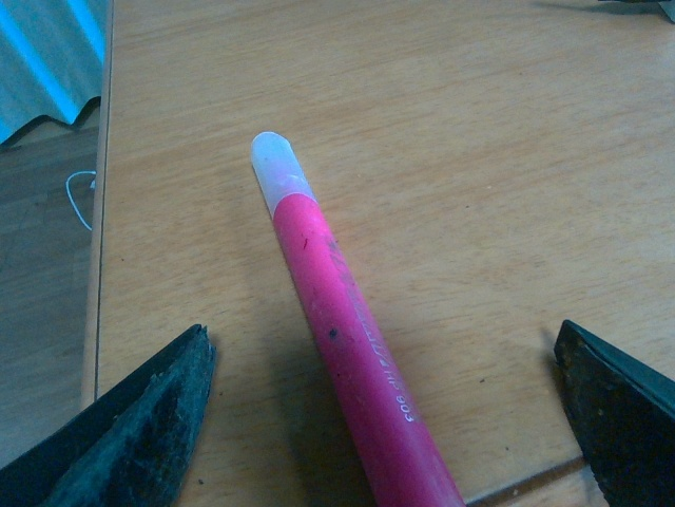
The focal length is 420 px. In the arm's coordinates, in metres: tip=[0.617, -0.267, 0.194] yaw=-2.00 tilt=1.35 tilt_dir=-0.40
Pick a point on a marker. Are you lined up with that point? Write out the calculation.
Marker: at (406, 470)
Where the gripper would land if lowered vertically: (380, 336)
Offset right in the image ~ 0.002 m
Offset up in the image ~ -0.031 m
Image right, in the arm's axes = (cos(yaw), sin(yaw)) = (cos(-2.00), sin(-2.00)) = (-0.416, -0.909)
Image up, in the arm's axes = (-sin(yaw), cos(yaw)) = (0.909, -0.416)
Move = offset right * image right + offset up * image up = 0.002 * (-0.416, -0.909) + (-0.031) * (0.909, -0.416) = (-0.029, 0.011) m
New position = tip + move = (0.617, -0.267) + (-0.029, 0.011) = (0.588, -0.256) m
Distance to move = sqrt((-0.029)**2 + 0.011**2) = 0.031 m
Lined up (within 0.02 m)? 0.031 >= 0.02, so no
